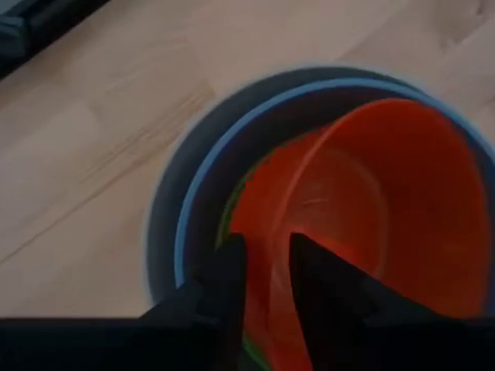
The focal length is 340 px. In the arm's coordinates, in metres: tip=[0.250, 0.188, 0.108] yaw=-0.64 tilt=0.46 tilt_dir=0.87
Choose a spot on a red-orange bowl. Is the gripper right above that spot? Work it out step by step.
Red-orange bowl: pixel (371, 207)
Where the gripper would land: (250, 235)
Error right in the picture ~ 0.054 m
Error up in the picture ~ 0.016 m
Picture right, in the arm's axes = (cos(yaw), sin(yaw)) = (cos(-0.64), sin(-0.64)) = (0.802, -0.597)
Picture up, in the arm's axes = (-sin(yaw), cos(yaw)) = (0.597, 0.802)
Move = error right * picture right + error up * picture up = 0.054 * (0.802, -0.597) + 0.016 * (0.597, 0.802) = (0.053, -0.019) m
Goal = tip + move = (0.250, 0.188) + (0.053, -0.019) = (0.303, 0.169) m
Length of the move = sqrt(0.053**2 + (-0.019)**2) = 0.056 m
Lined up (within 0.02 m)? 0.056 >= 0.02, so no
